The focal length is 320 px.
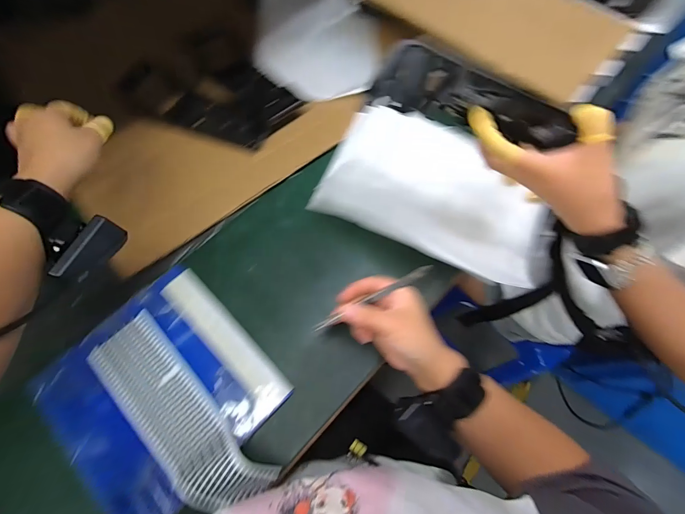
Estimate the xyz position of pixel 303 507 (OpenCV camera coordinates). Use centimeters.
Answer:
(-3.4, 21.8, 27.4)

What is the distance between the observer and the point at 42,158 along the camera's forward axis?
0.990 feet

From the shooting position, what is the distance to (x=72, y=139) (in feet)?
1.067

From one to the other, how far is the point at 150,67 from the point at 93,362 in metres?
0.452

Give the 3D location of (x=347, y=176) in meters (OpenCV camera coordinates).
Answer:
(0.007, -0.109, 0.439)

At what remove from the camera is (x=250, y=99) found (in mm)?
492

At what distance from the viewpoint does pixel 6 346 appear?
24.4 cm

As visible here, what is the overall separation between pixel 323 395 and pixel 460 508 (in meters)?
0.166

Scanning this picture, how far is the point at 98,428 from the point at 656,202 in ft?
2.196

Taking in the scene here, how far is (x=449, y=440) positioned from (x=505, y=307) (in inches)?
14.95

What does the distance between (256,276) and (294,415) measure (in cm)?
16.7

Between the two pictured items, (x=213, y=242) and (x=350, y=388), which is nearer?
(x=350, y=388)

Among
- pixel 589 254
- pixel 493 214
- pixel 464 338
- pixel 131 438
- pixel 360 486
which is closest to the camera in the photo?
pixel 360 486

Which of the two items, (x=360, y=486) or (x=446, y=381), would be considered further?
(x=446, y=381)

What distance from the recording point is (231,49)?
21.60 inches

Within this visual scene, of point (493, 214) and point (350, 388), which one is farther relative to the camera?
point (493, 214)

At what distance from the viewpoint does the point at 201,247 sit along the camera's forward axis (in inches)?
16.37

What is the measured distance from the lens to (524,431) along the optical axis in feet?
1.043

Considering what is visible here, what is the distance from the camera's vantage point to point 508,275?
0.360 m

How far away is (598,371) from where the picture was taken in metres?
0.848

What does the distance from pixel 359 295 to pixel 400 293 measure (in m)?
0.043

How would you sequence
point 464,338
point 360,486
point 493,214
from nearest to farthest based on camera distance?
point 360,486
point 493,214
point 464,338

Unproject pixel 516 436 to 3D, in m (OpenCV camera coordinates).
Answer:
(0.173, 0.178, 0.316)
